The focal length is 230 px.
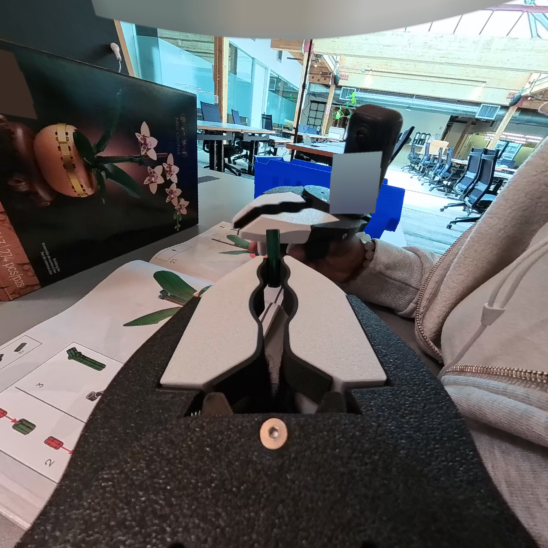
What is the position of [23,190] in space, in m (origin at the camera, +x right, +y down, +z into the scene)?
(-0.210, -0.070, 0.193)

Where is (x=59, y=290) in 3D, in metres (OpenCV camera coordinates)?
(-0.215, 0.016, 0.230)

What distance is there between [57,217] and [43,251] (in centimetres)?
3.5

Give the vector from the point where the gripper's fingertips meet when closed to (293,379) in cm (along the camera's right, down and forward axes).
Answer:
(0.6, 4.3, -7.0)

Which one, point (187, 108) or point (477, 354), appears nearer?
point (477, 354)

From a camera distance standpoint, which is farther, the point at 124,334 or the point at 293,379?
the point at 124,334

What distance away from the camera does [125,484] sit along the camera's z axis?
0.141 ft

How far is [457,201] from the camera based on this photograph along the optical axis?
456.9cm

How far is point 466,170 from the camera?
12.216ft

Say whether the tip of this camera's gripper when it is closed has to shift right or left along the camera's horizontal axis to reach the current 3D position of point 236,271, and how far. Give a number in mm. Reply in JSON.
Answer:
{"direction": "left", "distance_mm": 18}

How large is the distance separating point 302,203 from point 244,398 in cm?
16.9

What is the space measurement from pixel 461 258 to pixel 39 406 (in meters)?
0.341

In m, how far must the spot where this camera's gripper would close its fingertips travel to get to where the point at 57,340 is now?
0.187

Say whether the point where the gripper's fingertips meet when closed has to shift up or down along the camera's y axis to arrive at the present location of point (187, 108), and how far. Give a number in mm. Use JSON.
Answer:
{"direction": "up", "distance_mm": 214}

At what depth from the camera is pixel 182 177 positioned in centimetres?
34.4

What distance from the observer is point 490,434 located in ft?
0.449

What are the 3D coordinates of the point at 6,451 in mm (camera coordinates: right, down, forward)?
(-144, 95, 124)

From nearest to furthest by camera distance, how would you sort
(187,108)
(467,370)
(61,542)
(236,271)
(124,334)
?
1. (61,542)
2. (236,271)
3. (467,370)
4. (124,334)
5. (187,108)

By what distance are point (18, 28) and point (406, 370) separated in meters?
0.447

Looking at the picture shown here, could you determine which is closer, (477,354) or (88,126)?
(477,354)

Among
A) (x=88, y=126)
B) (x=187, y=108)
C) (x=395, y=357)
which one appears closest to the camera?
(x=395, y=357)

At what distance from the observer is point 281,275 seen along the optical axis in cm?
12.5

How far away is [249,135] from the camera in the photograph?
132.93 inches

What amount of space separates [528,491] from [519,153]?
7.306 m

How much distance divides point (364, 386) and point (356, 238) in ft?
0.700

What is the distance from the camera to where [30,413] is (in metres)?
0.140

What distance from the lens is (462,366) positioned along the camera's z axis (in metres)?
0.166
